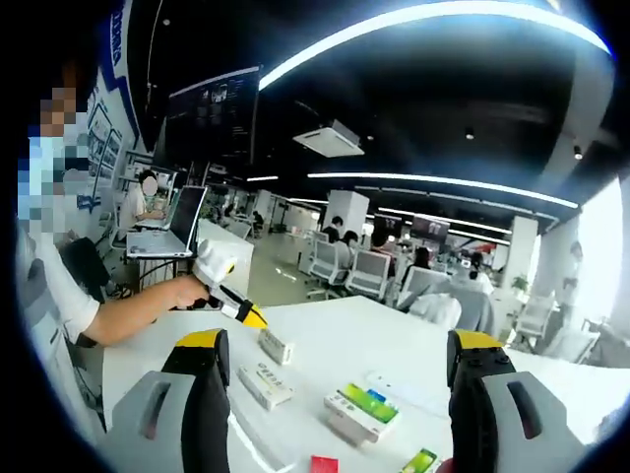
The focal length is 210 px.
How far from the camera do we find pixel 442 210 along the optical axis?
528.8 cm

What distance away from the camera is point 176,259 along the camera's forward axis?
1.912 feet

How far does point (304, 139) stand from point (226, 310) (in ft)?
11.597

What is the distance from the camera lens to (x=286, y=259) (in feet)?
16.549

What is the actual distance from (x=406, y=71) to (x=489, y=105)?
1.056 m

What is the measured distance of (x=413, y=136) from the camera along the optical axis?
2.831 m

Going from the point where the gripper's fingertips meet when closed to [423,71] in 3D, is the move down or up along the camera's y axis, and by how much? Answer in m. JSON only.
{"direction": "up", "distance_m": 1.793}

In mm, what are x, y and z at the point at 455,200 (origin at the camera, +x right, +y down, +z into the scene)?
(3185, -1058, 4864)

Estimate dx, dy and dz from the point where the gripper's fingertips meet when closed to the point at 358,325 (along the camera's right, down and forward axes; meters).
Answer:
(0.079, 0.277, 0.637)

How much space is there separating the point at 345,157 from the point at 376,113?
1725mm

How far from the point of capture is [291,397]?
12.78 inches

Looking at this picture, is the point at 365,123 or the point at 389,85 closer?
the point at 389,85

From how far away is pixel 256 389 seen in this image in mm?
296

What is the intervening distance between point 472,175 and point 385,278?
9.411 feet

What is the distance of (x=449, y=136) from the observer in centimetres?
249.1

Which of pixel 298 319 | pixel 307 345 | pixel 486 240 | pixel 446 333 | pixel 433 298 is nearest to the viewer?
pixel 307 345

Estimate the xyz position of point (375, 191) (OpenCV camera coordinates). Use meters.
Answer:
(1.080, -1.315, 5.501)

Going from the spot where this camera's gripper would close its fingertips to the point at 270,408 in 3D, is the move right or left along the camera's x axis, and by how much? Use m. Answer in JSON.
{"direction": "left", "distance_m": 0.129}

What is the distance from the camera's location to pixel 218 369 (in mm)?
68

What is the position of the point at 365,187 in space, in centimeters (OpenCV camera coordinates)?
(79.1, -138.1, 535.8)

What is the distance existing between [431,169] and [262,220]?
4193 mm

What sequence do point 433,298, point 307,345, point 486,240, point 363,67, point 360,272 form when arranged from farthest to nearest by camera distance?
1. point 486,240
2. point 360,272
3. point 363,67
4. point 433,298
5. point 307,345

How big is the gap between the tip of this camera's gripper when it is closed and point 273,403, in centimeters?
30.1

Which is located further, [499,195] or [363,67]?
[499,195]

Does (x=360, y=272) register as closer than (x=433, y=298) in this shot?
No

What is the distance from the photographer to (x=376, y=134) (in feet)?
10.088

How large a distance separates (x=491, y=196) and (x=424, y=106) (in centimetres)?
351.6
